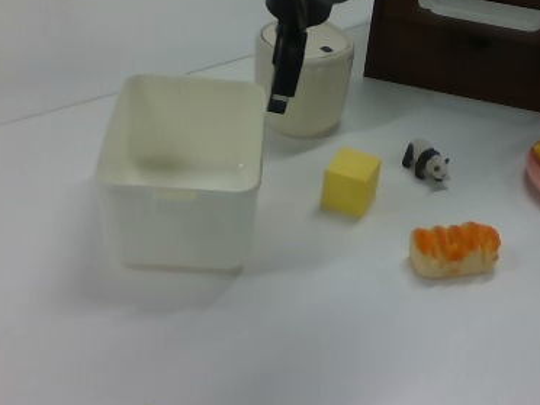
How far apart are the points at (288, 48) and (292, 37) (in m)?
0.03
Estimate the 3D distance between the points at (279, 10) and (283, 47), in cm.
4.1
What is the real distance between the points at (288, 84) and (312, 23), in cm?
7.3
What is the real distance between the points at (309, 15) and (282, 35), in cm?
4.8
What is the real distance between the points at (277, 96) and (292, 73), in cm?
5.1
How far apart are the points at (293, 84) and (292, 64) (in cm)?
2.5
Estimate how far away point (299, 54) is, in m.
0.95
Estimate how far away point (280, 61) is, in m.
0.95
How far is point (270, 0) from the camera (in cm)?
95.9
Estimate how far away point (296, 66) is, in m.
0.95
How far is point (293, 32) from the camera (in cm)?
96.4
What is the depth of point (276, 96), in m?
1.00
